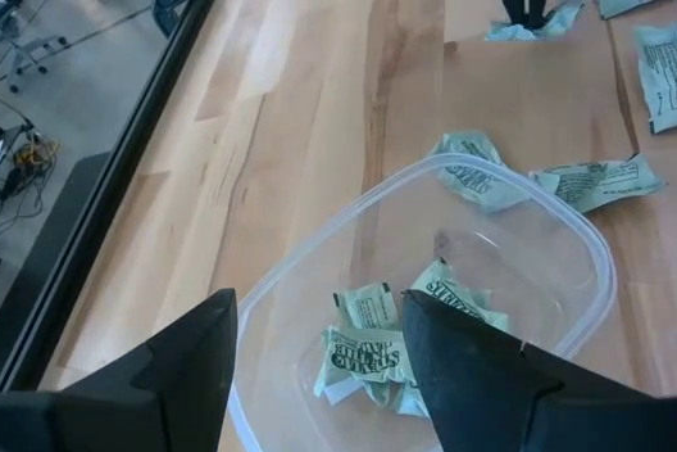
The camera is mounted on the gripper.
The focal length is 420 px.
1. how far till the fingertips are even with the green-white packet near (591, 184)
3.1 inches
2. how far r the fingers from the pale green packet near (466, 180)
5.5 inches
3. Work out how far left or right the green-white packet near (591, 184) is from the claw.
right: 4.9 inches
